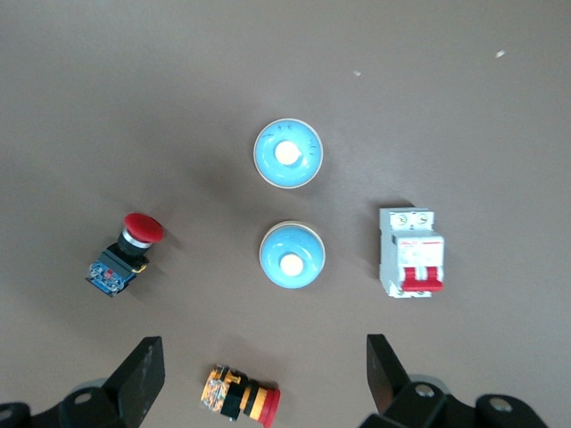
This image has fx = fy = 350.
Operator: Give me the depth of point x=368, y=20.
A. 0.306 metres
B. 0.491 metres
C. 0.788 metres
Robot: A
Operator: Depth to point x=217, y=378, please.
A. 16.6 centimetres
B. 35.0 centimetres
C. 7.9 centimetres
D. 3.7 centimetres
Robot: B
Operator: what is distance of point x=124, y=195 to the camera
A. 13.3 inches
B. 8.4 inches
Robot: A
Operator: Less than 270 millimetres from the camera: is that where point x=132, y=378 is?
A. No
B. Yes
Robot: B
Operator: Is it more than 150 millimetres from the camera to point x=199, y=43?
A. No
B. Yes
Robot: B
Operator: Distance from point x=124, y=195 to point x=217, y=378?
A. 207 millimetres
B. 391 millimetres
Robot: A
